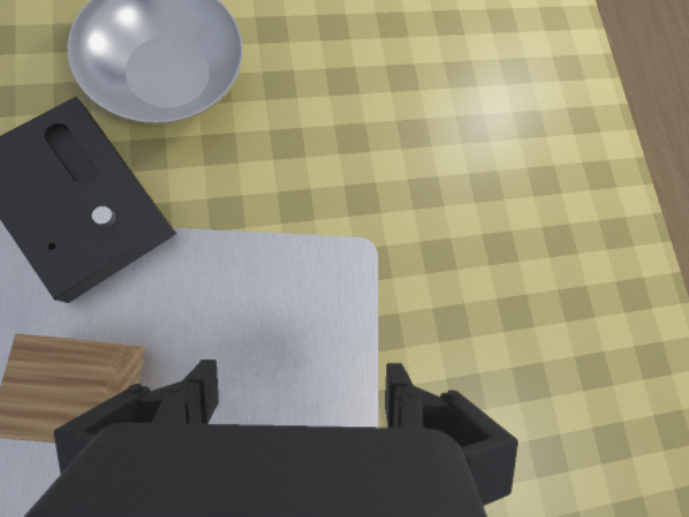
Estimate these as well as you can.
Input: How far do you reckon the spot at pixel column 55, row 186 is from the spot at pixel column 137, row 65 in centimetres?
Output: approximately 10.3 centimeters
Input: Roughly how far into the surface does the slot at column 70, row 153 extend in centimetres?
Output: approximately 0.6 centimeters
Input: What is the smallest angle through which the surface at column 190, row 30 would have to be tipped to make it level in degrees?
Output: approximately 33°
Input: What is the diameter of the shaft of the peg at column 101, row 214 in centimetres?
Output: approximately 1.1 centimeters
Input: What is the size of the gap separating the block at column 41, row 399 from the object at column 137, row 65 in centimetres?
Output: approximately 13.3 centimeters
